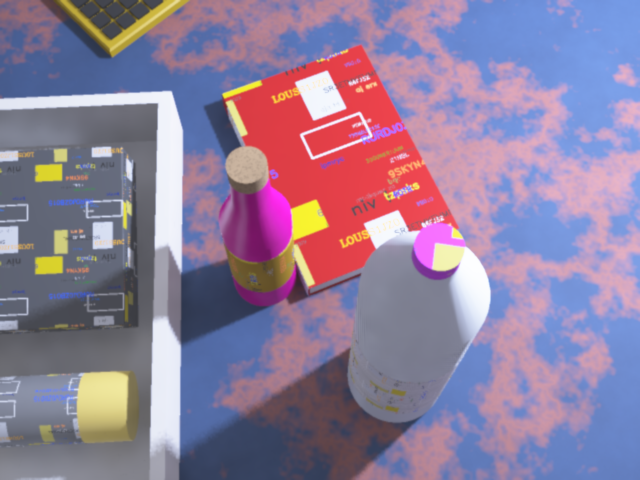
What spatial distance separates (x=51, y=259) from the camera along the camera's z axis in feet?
2.45

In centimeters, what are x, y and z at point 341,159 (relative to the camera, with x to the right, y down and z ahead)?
(2.1, -8.0, 84.7)

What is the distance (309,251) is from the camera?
31.85 inches

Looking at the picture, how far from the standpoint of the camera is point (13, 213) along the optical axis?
752mm

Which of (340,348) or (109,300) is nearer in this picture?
(109,300)

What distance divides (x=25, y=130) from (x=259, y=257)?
1.018 feet

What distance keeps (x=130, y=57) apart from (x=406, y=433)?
1.613ft

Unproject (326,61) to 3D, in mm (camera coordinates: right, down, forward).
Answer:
(7, -187, 892)

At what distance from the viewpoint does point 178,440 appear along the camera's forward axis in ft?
2.48

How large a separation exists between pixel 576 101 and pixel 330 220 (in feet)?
0.99

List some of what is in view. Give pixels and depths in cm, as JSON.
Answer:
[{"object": "bottle", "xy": [257, 231], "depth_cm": 66.6}]

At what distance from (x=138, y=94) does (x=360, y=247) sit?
258mm

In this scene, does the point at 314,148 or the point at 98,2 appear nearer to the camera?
the point at 314,148

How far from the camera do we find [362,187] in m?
0.83

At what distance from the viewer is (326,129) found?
2.823 ft

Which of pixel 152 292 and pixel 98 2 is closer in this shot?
pixel 152 292

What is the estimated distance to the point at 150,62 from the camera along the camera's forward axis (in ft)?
3.01

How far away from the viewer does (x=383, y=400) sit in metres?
0.70
